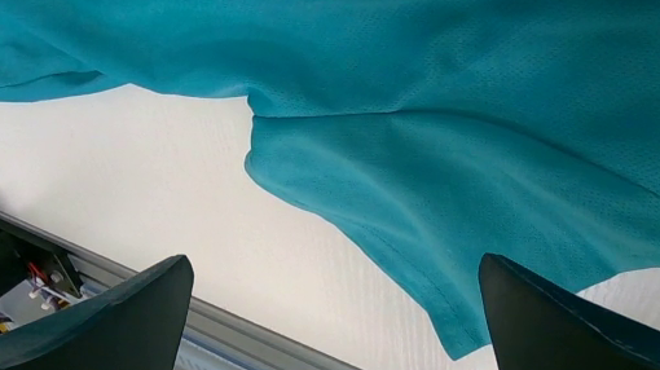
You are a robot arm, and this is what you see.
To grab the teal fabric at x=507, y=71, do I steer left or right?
right

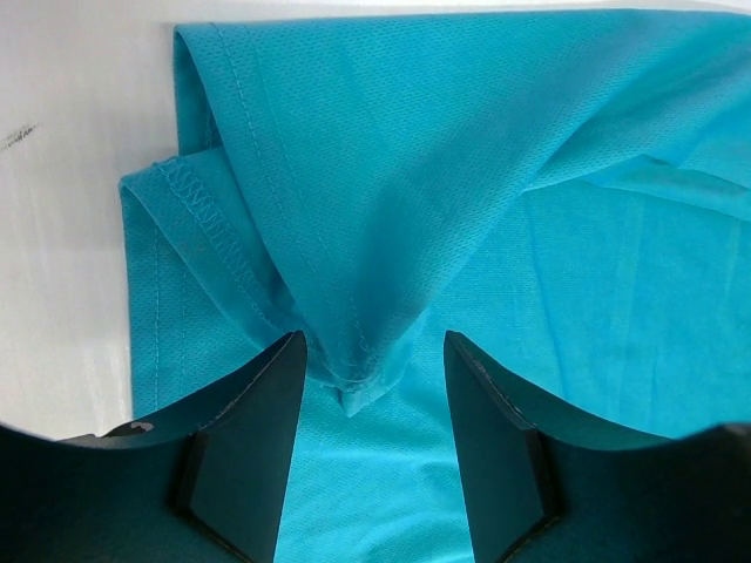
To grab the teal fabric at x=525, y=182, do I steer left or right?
right

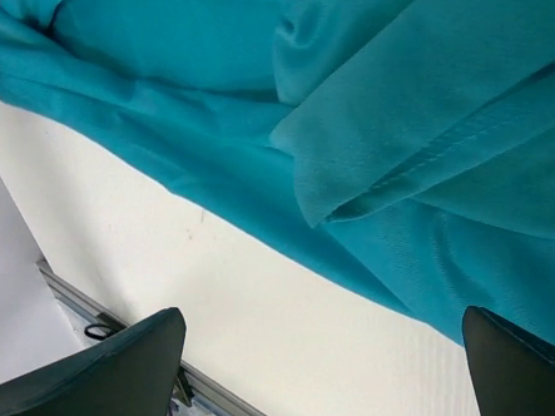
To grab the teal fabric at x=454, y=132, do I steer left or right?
right

